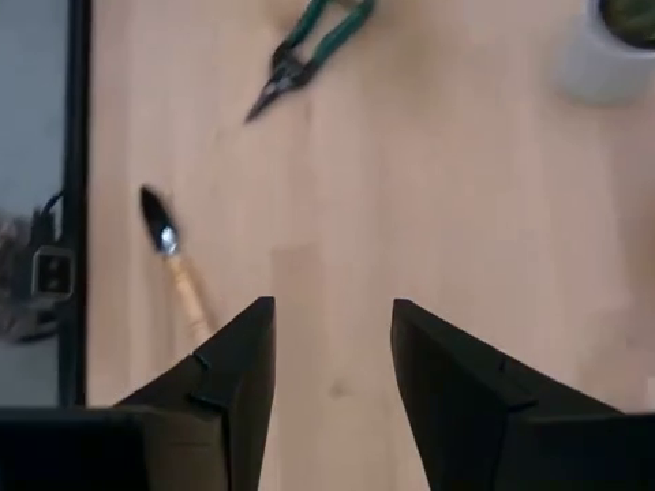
[request] Which is nearest the camera out of point (x=610, y=216) and point (x=112, y=243)?
[reply] point (x=610, y=216)
[request] Kindly provide the distance between point (x=112, y=243) and point (x=610, y=216). (Unit: inches)
[reply] approx. 17.1 inches
[request] Which one is farther, camera-wise: point (x=498, y=347) or point (x=437, y=373)?
[reply] point (x=498, y=347)
